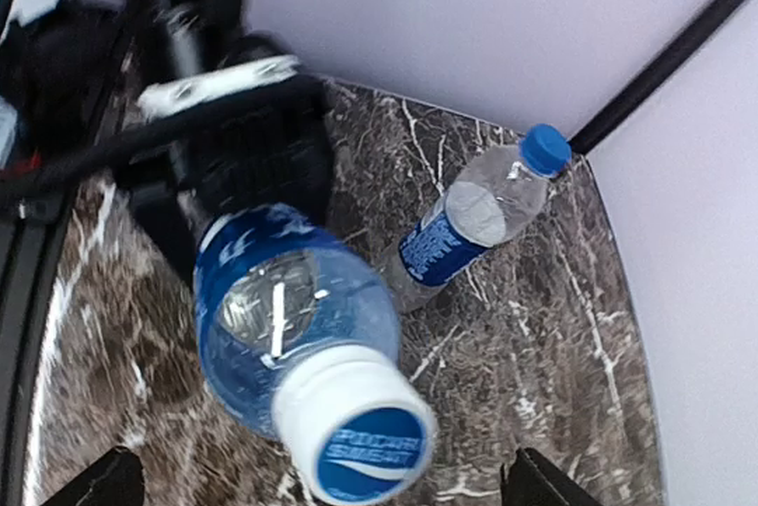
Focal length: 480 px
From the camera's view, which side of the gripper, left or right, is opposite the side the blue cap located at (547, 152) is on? left
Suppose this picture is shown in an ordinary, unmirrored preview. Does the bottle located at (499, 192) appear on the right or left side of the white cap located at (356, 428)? right
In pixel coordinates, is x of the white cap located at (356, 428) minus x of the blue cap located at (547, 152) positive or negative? negative
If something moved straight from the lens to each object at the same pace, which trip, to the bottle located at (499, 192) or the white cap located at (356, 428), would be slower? the bottle
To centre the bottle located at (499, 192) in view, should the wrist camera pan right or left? right
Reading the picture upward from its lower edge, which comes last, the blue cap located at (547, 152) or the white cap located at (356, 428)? the blue cap
